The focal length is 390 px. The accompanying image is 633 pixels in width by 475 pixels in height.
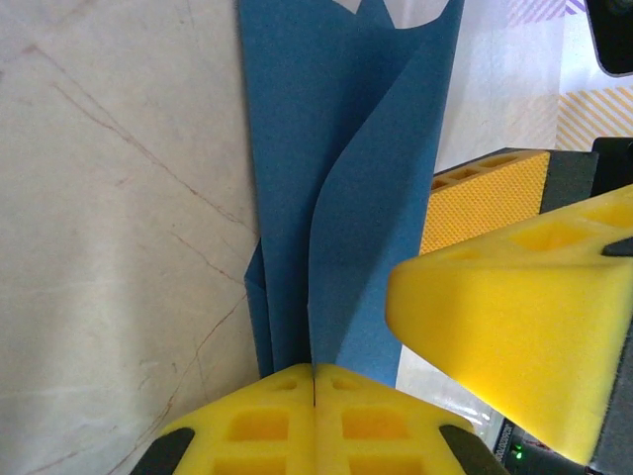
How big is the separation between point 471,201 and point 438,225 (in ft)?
0.039

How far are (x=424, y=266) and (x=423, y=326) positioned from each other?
0.038ft

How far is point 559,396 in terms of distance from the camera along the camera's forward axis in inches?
2.35

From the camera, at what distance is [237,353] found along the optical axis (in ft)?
0.269

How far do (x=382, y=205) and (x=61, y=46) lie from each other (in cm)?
7.5

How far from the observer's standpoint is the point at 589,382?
57mm

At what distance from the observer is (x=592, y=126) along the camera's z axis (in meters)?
0.485

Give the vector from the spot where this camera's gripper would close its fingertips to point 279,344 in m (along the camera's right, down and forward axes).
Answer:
(-0.008, -0.011, -0.005)

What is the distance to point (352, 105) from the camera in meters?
0.097

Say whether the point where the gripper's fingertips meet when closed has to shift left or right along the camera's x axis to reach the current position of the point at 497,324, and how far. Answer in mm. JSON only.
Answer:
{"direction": "right", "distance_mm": 30}

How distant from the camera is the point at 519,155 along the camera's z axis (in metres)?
0.121

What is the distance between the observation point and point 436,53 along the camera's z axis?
0.104m

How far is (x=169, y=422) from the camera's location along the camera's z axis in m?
0.070

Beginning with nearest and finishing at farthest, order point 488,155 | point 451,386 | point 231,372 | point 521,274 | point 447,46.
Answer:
point 521,274 < point 231,372 < point 447,46 < point 488,155 < point 451,386

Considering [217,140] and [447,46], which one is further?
[447,46]

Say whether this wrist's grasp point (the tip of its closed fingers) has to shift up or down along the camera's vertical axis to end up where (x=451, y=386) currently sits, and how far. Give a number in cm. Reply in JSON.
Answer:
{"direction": "down", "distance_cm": 4.7}

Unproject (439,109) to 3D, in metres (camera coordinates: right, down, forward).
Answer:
(0.036, -0.036, 0.108)

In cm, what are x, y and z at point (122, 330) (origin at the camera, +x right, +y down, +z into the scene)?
(-3.0, 1.4, 6.1)

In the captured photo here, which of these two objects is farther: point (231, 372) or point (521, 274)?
point (231, 372)

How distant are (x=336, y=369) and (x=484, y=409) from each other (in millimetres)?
267

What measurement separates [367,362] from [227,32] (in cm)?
8.7

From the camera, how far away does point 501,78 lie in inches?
9.05

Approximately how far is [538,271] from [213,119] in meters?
0.060

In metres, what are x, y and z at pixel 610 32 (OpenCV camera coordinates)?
(0.092, -0.063, 0.118)

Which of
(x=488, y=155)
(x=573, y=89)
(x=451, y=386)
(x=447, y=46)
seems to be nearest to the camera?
(x=447, y=46)

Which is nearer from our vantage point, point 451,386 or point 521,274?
point 521,274

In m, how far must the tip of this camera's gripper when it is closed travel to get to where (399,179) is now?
0.057
